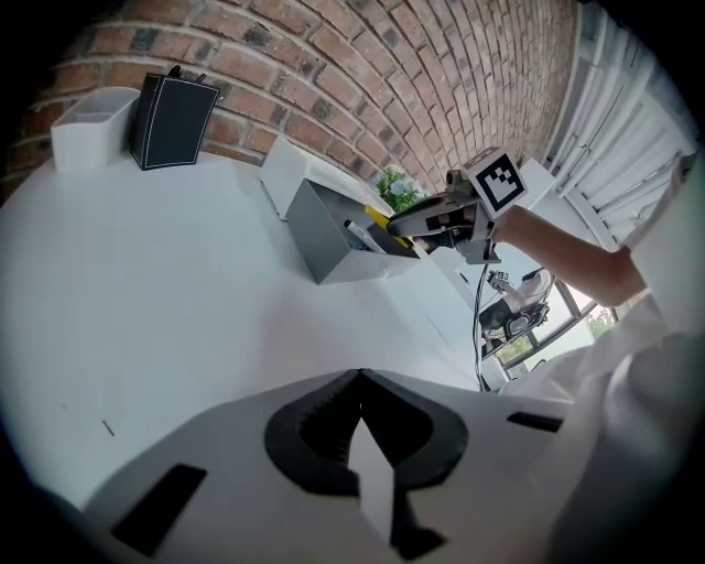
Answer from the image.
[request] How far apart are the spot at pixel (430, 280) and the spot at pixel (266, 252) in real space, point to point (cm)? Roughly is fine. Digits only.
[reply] 48
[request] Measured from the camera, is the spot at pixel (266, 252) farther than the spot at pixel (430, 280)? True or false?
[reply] False.
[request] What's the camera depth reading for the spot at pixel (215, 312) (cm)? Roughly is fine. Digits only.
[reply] 10
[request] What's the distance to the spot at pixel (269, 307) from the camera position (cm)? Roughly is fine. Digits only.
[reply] 13
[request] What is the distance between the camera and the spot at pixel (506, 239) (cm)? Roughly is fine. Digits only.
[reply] 20
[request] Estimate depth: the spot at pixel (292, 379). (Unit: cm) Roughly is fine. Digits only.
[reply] 10
